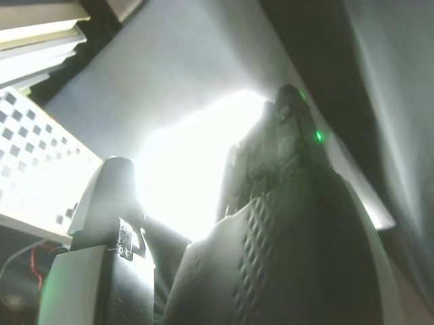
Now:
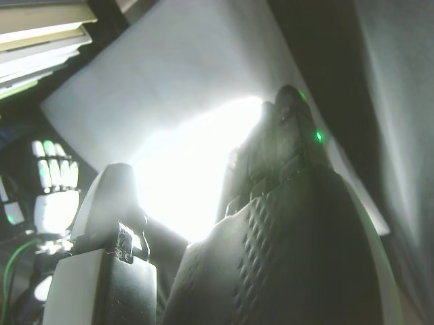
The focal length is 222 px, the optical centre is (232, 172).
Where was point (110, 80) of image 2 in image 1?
[108, 82]
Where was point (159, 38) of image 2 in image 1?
[154, 38]
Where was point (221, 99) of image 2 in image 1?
[217, 95]
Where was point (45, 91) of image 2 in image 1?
[44, 97]
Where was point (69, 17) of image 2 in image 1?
[62, 16]
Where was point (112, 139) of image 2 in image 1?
[111, 141]
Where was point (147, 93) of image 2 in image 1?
[144, 94]
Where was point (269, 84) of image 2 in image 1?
[264, 79]
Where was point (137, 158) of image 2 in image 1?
[137, 160]
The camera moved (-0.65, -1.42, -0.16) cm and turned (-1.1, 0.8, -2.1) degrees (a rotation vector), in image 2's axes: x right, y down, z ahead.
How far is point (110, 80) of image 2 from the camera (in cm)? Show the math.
Match in image 1: (108, 82)
Lens distortion: small
Corrected for the turn = (108, 82) rotated by (1.1, -0.8, 2.1) degrees = (106, 72)
Disparity in y = 72 − 80 = -8 px, too small to triangulate
Depth by eye ≈ 40.2 cm
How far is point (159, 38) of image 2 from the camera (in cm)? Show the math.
Match in image 1: (154, 38)
Lens distortion: small
Corrected for the turn = (154, 38) rotated by (1.1, -0.8, 2.1) degrees = (155, 29)
Disparity in y = 29 − 38 = -9 px, too small to triangulate
Depth by eye ≈ 34.0 cm
